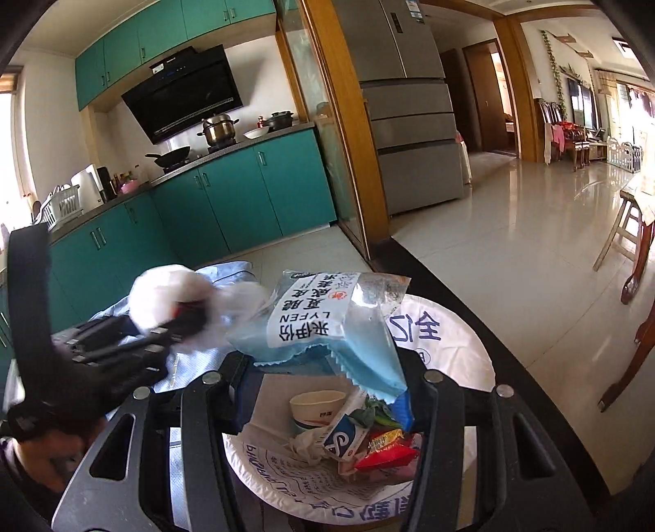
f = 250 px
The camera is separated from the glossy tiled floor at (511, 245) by 114.9 centimeters.
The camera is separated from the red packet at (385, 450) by 20.4 centimeters.
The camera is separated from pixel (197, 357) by 28.5 centimeters.
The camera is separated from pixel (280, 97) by 182.0 centimeters.
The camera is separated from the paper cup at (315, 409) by 32.4 centimeters.
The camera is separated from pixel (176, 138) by 175.3 centimeters.
